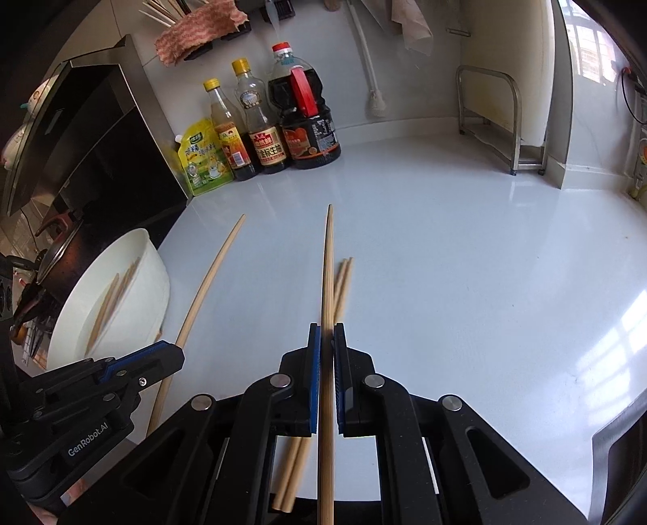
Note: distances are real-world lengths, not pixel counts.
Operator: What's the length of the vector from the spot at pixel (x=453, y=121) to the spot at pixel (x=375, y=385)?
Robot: about 0.58 m
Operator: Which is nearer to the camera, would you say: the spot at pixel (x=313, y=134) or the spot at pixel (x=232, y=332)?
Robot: the spot at pixel (x=232, y=332)
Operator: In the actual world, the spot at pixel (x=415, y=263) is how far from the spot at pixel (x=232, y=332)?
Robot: about 0.20 m
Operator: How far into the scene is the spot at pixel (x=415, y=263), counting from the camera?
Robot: about 0.24 m
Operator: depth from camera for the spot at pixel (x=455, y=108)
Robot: about 0.40 m
